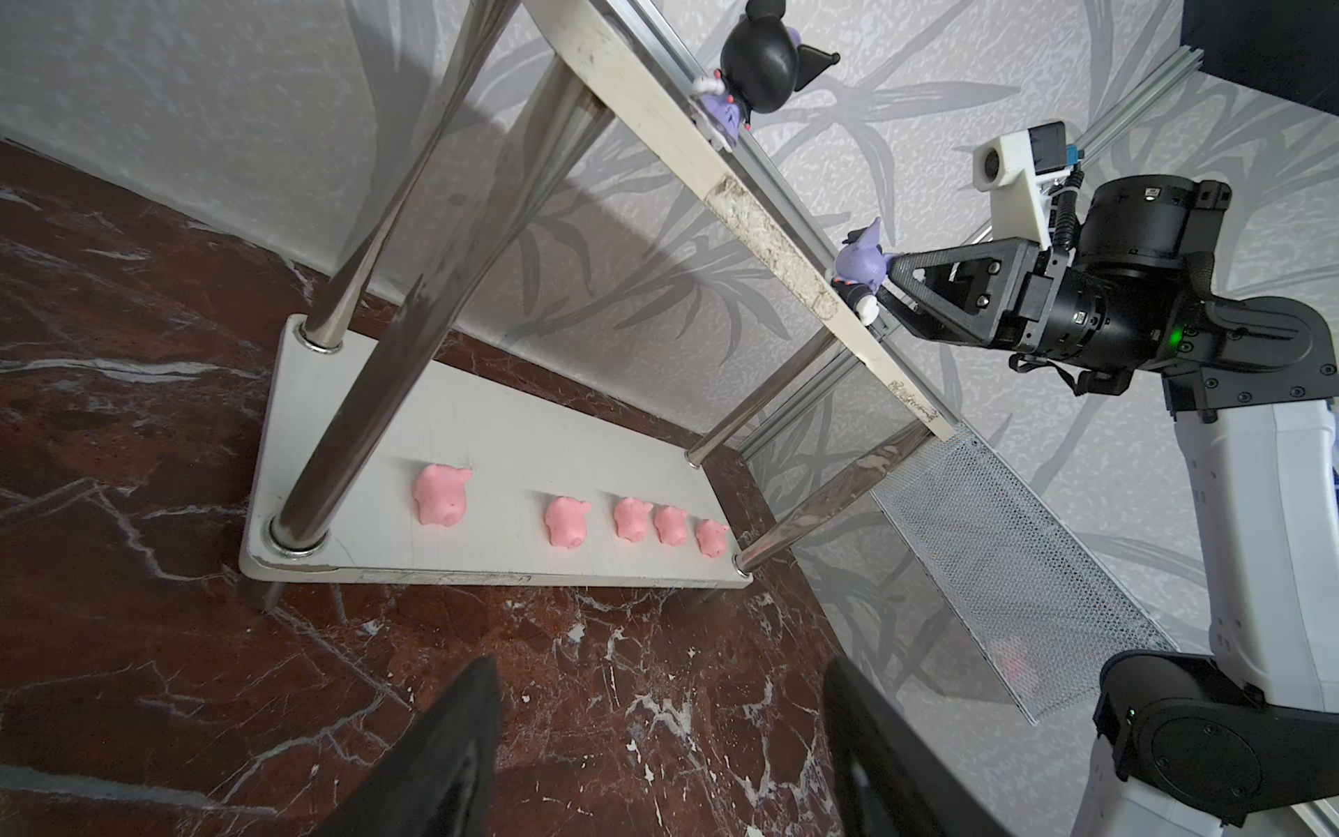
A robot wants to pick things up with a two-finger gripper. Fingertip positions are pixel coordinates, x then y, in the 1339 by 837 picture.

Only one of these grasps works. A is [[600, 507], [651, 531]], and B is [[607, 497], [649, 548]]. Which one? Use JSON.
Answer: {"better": "A", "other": "blocked"}

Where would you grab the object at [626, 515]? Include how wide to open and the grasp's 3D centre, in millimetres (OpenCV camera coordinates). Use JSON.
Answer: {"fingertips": [[603, 513], [651, 531]], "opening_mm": 64, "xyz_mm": [-39, 100, 473]}

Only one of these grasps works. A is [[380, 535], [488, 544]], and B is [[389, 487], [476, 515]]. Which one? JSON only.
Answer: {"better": "B", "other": "slips"}

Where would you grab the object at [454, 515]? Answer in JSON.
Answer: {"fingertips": [[394, 497], [474, 506]]}

